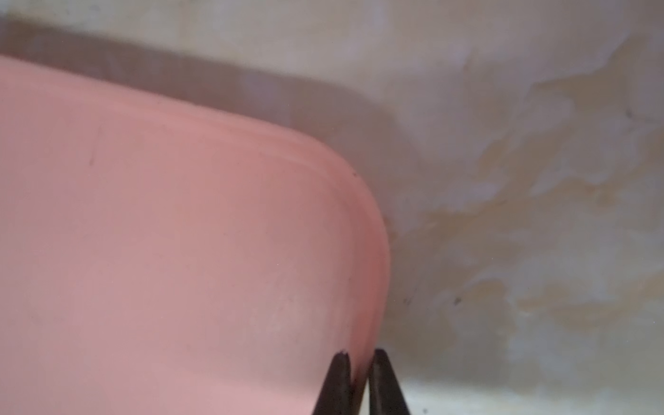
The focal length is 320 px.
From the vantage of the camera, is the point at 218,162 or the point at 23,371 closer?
the point at 218,162

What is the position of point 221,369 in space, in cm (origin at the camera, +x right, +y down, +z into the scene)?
(-3.7, 5.1, 11.5)

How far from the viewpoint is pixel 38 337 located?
0.121 metres

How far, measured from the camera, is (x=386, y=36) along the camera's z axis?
0.283 feet

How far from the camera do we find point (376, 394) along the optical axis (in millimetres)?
76

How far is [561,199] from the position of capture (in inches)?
3.28

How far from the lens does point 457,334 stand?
99 millimetres

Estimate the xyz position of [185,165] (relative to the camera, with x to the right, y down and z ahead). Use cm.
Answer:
(-4.5, -1.3, 10.3)

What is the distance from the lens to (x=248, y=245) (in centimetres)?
10.5

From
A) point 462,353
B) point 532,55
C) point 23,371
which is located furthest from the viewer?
point 23,371

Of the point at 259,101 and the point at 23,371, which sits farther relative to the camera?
the point at 23,371

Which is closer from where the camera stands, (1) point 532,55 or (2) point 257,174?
(1) point 532,55

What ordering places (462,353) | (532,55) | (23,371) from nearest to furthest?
(532,55) < (462,353) < (23,371)

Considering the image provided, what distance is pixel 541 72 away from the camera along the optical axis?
0.078 metres

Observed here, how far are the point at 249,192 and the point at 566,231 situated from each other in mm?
94

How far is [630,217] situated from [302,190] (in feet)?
0.303

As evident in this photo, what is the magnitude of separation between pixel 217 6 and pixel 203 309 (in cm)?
8.9

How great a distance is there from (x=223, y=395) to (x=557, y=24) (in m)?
0.148

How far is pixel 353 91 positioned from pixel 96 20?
0.086 meters

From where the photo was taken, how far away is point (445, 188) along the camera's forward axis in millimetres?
91

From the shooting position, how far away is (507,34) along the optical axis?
7.9cm

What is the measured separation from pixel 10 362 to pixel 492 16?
0.187 m

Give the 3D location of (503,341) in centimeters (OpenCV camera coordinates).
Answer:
(5.3, 3.8, 9.6)
